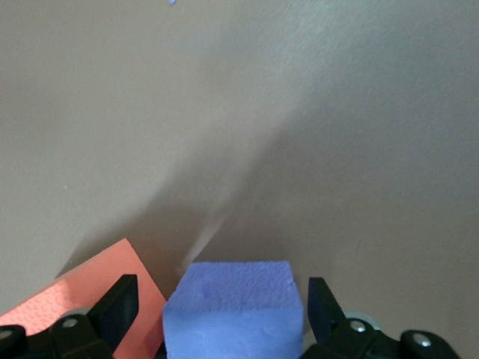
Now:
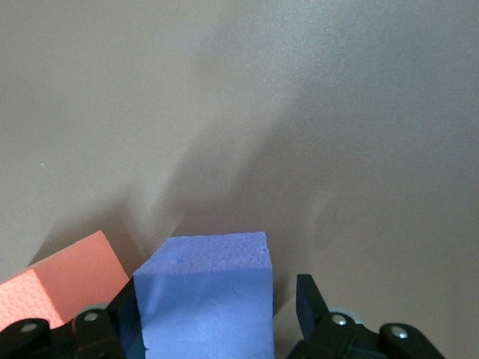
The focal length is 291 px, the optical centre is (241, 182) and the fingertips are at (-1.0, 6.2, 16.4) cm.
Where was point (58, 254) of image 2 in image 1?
[86, 263]
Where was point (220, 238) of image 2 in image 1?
[243, 267]
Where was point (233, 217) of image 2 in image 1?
[255, 236]
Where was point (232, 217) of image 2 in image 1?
[254, 236]
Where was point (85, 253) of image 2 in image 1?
[112, 261]
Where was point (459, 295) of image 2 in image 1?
out of view
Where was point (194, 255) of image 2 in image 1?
[221, 287]
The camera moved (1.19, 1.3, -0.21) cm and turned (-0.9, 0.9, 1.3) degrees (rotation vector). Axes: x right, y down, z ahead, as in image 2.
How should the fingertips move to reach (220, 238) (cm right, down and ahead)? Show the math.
Match in image 1: (243, 267)
Lens distortion: small
Corrected for the turn = (243, 267) rotated by (0.9, -0.9, -1.3) degrees = (240, 262)
Parallax in y = 262 - 238 = 24 px
Pixels from centre = 262 - 182 = 80 px
Depth = (focal length * move down - pixels from centre * move ahead) / parallax = (291 * 1.3 - 80 * (-0.21)) / 24 = (378.3 - (-16.8)) / 24 = 395.1 / 24 = 16.5 cm
Right of the camera = (x - centre x) * depth / focal length = (220 - 241) * 16.5 / 291 = -1.2 cm
Down from the camera = (y - centre y) * depth / focal length = (238 - 182) * 16.5 / 291 = 3.2 cm
From the fingertips = (right, down, depth) - fingertips = (-1.2, 3.2, 16.5) - (-1.0, 6.2, 16.4) = (-0.2, -3.0, 0.1) cm
Between the fingers? no
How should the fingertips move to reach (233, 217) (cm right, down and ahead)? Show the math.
Match in image 1: (255, 236)
Lens distortion: small
Corrected for the turn = (255, 236) rotated by (0.9, -0.9, -1.3) degrees = (252, 231)
Parallax in x = 252 - 233 = 19 px
Pixels from centre = 252 - 241 = 11 px
Depth = (focal length * move right - pixels from centre * move ahead) / parallax = (291 * 1.19 - 11 * (-0.21)) / 19 = (346.29 - (-2.31)) / 19 = 348.6 / 19 = 18.3 cm
Right of the camera = (x - centre x) * depth / focal length = (233 - 241) * 18.3 / 291 = -0.5 cm
Down from the camera = (y - centre y) * depth / focal length = (217 - 182) * 18.3 / 291 = 2.2 cm
From the fingertips = (right, down, depth) - fingertips = (-0.5, 2.2, 18.3) - (-1.0, 6.2, 16.4) = (0.5, -4.0, 1.9) cm
Between the fingers? no
